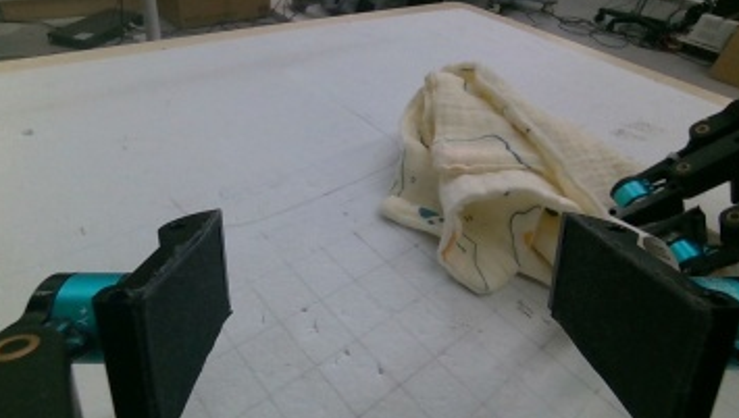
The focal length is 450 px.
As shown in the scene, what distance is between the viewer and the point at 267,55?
0.390 m

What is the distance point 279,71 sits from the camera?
0.365 m

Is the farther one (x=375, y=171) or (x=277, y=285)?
(x=375, y=171)

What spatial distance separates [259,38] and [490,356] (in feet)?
1.167

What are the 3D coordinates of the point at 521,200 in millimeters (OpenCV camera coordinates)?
(66, -4, 200)

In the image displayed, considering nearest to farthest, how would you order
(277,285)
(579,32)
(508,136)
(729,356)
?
1. (729,356)
2. (277,285)
3. (508,136)
4. (579,32)

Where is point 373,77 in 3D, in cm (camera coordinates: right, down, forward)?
(0.3, -10.9, 38.0)

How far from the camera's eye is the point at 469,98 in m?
0.246

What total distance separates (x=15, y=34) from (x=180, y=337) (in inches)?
96.01

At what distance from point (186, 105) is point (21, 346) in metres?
0.271

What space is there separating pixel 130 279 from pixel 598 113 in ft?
1.315

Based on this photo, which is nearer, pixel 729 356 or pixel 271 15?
pixel 729 356

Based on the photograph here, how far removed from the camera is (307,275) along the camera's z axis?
199 millimetres

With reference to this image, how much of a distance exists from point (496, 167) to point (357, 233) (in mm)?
73

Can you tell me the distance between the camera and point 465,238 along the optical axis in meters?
0.212

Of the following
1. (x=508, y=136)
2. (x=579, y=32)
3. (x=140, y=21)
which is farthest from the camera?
(x=579, y=32)

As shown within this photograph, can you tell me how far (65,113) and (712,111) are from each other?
1.728 ft

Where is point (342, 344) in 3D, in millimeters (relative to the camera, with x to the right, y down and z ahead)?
(-11, 53, 174)

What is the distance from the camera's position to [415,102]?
27.1cm

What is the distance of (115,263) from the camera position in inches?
7.39

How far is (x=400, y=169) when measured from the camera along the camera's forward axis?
0.254m

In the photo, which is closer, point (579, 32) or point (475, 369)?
point (475, 369)

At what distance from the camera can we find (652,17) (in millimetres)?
3128
